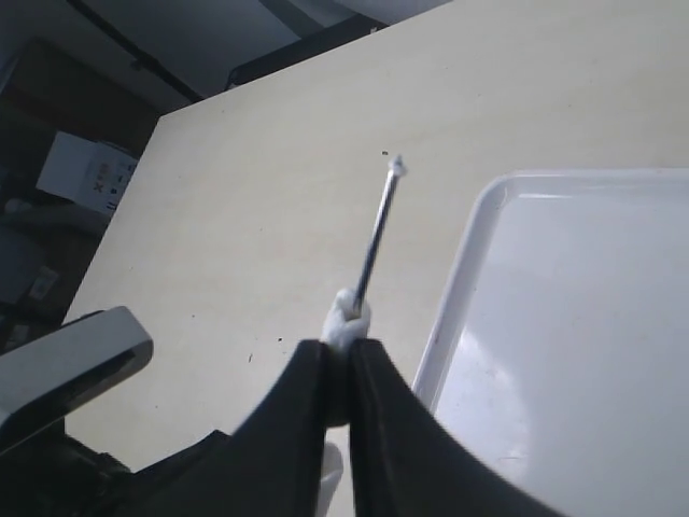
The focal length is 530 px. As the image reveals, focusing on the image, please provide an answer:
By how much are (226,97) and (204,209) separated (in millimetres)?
233

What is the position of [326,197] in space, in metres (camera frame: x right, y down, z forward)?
(-0.017, -0.041, 0.566)

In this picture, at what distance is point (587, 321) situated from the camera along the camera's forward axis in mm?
321

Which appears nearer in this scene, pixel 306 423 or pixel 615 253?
pixel 306 423

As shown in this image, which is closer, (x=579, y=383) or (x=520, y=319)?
(x=579, y=383)

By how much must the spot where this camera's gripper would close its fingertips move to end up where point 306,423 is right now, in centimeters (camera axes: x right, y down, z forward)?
(-0.5, -0.3, -3.9)

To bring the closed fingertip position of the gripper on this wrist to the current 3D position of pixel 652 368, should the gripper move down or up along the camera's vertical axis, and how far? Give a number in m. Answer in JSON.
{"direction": "down", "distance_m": 0.039}

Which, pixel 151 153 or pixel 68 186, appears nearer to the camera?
pixel 151 153

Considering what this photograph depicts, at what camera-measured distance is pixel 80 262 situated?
2.06m

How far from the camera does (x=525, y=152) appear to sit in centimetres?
41.2

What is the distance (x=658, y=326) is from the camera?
294mm

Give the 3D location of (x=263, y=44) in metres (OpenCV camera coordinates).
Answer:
(-0.202, -0.487, 1.358)

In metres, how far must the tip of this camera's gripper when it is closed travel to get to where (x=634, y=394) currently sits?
0.24

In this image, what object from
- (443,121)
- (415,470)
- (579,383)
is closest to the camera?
(415,470)

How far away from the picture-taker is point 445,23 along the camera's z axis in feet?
1.84

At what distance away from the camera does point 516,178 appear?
39.6cm

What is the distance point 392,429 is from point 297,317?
437 millimetres

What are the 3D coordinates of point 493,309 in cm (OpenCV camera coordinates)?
(10.5, 5.1, 36.8)

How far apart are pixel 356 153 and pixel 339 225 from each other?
0.286 feet

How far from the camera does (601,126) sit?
376mm

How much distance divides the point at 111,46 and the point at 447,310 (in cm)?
174.8

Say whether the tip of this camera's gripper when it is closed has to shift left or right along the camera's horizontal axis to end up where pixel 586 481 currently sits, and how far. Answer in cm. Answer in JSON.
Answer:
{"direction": "right", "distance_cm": 13.0}

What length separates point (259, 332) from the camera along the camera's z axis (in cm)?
54.2

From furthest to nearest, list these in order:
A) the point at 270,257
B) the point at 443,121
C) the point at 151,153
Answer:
the point at 151,153
the point at 270,257
the point at 443,121

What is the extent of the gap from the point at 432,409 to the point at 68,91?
6.415 ft

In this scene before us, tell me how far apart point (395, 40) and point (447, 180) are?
236mm

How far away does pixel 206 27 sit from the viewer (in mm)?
1379
